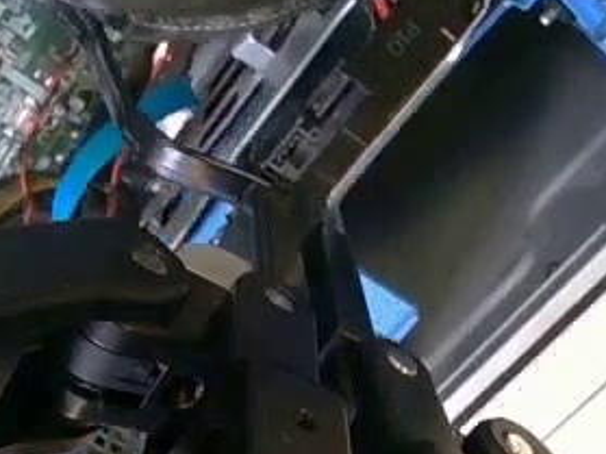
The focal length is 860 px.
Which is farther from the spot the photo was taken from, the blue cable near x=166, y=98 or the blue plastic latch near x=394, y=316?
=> The blue cable, I'd say.
